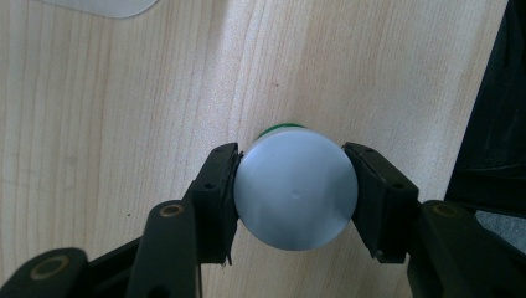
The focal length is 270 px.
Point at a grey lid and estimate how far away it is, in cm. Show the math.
Location: (297, 188)
Edges: (241, 162), (350, 217)
Size in the image = sqrt((350 - 241)**2 + (217 - 162)**2) = 122 px
Real size ~ 3.6 cm
Distance from the camera = focal length * real size / size in the image = 270 * 3.6 / 122 = 8.0 cm
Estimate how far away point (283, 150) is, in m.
0.077
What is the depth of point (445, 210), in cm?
6.6
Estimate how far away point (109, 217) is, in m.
0.148
